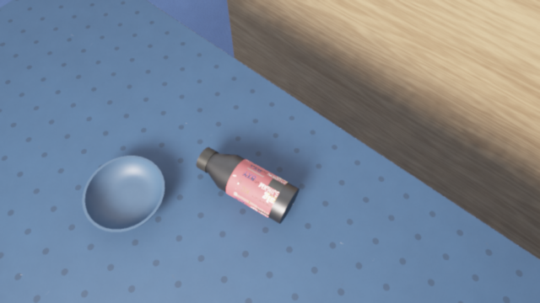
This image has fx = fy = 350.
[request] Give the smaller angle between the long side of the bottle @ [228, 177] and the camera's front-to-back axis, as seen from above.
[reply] 59 degrees.
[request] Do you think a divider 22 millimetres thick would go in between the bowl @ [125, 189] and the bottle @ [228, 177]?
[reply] Yep.
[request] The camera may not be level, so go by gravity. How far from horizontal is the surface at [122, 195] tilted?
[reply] 0 degrees.
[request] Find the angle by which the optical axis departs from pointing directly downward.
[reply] 27 degrees.
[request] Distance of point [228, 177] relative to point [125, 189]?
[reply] 140 millimetres.
